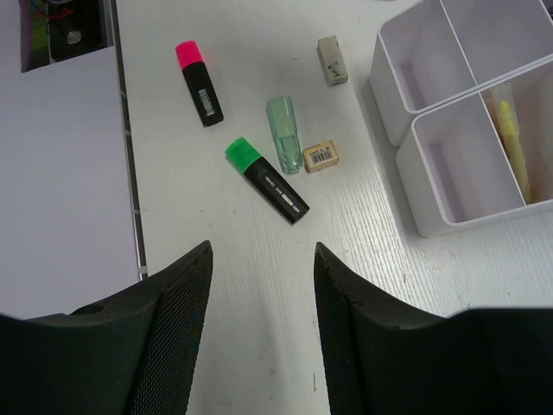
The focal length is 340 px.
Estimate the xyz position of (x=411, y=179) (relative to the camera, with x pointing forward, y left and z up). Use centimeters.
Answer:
(30.5, -12.2, 3.0)

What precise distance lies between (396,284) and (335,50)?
0.827 ft

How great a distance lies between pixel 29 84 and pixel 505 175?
525 millimetres

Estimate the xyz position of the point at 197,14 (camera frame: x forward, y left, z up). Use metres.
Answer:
(0.414, 0.098, 0.245)

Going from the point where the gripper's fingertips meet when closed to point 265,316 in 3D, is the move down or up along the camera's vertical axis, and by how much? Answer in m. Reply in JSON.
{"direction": "down", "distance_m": 0.082}

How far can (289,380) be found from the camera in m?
0.308

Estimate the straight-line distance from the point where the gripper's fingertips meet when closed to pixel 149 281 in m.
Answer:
0.059

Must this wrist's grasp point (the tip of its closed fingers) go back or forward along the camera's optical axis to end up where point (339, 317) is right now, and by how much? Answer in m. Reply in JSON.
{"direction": "back", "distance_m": 0.062}

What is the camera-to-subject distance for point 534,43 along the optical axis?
9.88 inches

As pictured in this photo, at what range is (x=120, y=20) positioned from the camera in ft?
1.399

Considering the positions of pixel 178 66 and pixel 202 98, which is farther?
pixel 178 66

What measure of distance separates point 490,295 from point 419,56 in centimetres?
23.8

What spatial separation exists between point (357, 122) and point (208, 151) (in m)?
0.162

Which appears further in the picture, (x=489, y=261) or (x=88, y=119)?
(x=88, y=119)

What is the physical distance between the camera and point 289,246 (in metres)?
0.335

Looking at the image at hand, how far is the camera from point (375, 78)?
0.337m

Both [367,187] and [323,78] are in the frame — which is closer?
[367,187]

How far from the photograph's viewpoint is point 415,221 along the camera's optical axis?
326mm

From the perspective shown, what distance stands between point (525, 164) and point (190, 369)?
1.029ft

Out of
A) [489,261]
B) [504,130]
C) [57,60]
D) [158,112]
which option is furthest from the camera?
[57,60]

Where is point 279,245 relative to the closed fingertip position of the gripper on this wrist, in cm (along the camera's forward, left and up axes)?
(18.7, -0.9, -1.6)

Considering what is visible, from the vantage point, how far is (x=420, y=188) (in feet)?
0.946

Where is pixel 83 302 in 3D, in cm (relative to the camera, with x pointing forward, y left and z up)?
(34.7, 20.0, -9.3)

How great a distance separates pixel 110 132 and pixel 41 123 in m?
0.094

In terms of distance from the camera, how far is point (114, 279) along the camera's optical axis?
34.8 centimetres

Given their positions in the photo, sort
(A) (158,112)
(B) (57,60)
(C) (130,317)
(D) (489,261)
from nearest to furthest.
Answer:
(C) (130,317) < (D) (489,261) < (A) (158,112) < (B) (57,60)

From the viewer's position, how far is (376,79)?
0.336m
